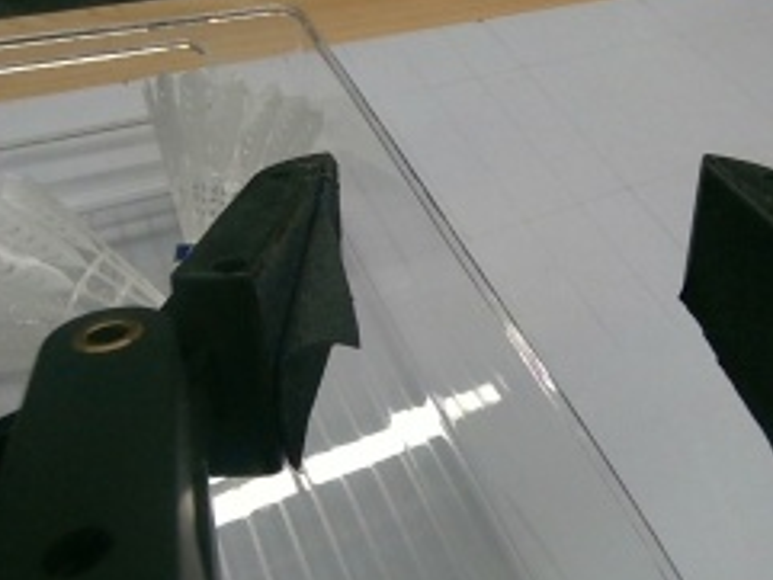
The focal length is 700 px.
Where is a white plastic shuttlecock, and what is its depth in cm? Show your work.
Pixel: (232, 129)
Edge pixels: (164, 163), (322, 124)
Apparent size = √((322 - 164)² + (163 - 124)²) = 163 px
Physical size ≈ 5.6 cm
Distance = focal length × physical size / apparent size = 700 × 5.6 / 163 = 24.0 cm
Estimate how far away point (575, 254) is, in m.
0.304
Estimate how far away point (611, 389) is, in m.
0.262
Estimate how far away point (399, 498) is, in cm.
22.2
